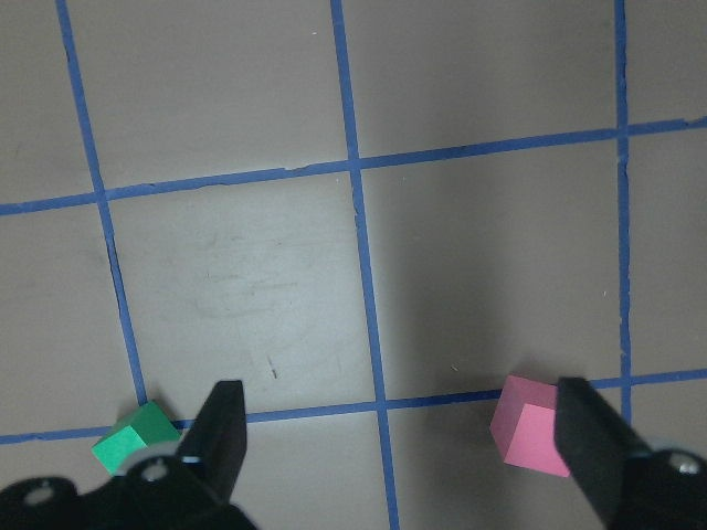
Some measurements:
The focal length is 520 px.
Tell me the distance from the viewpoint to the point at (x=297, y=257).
Estimated at 0.485 m.
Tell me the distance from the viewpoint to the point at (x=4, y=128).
Estimated at 0.468 m.
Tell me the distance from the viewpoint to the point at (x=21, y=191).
Estimated at 0.479 m.
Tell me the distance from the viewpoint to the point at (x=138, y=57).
Estimated at 0.453 m.
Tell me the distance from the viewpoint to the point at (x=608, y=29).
Estimated at 0.438 m.
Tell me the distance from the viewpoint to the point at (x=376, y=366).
Estimated at 0.505 m.
